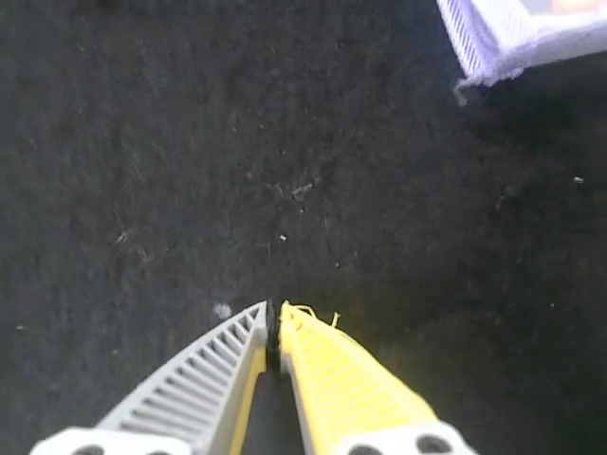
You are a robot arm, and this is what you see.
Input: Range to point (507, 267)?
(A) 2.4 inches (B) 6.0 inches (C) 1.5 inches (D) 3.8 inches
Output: B
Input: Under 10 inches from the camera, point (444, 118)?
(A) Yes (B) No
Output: A
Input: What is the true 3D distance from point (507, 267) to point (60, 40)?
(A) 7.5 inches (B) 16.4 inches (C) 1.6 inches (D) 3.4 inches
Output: A
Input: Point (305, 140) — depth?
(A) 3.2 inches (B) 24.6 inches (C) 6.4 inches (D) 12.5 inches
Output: C
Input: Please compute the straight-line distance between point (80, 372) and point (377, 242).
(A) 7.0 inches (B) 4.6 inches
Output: B
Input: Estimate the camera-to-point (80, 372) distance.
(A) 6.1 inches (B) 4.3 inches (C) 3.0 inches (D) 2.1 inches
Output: A
